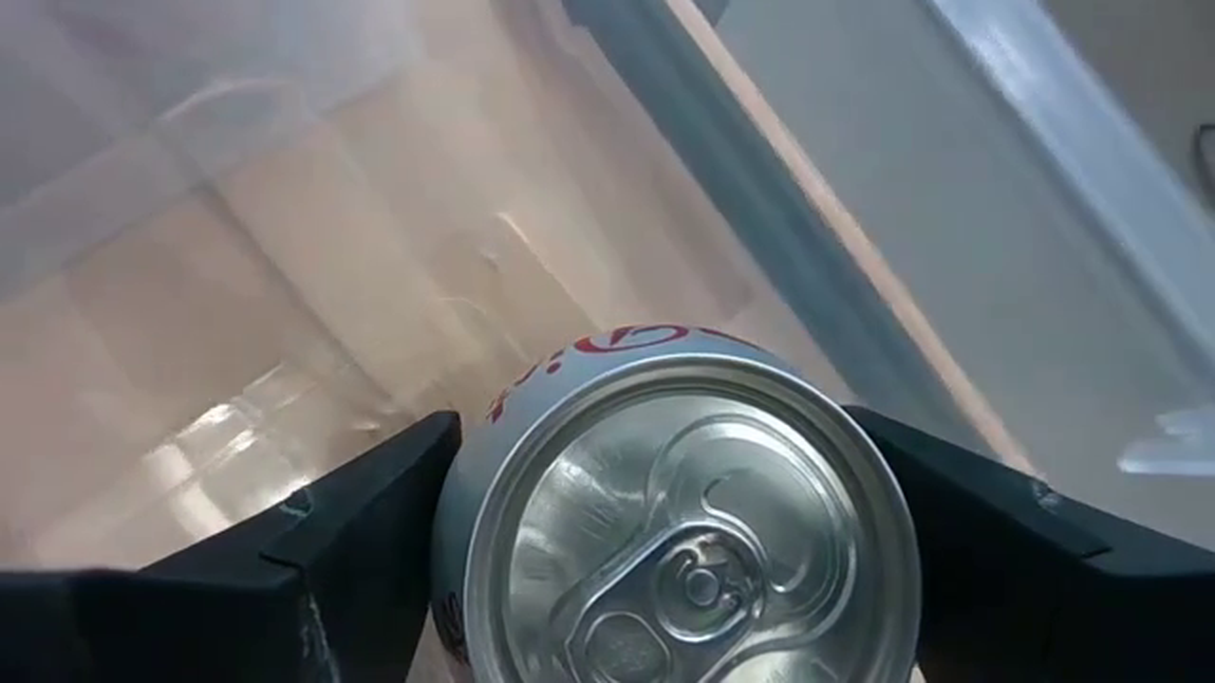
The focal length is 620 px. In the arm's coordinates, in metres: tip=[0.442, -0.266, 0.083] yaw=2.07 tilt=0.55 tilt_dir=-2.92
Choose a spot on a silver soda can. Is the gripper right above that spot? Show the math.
Silver soda can: pixel (686, 513)
Where the gripper would land: (662, 445)
Offset right in the image ≈ -0.004 m
Offset up in the image ≈ -0.009 m
Image right, in the arm's axes = (cos(yaw), sin(yaw)) = (cos(2.07), sin(2.07)) = (-0.479, 0.878)
Image up, in the arm's axes = (-sin(yaw), cos(yaw)) = (-0.878, -0.479)
Move = offset right × image right + offset up × image up = -0.004 × (-0.479, 0.878) + (-0.009) × (-0.878, -0.479) = (0.010, 0.001) m
Goal = tip + move = (0.442, -0.266) + (0.010, 0.001) = (0.452, -0.265) m
Distance to move = √(0.010² + 0.001²) = 0.010 m
Lined up (within 0.02 m)? 0.010 < 0.02, so yes
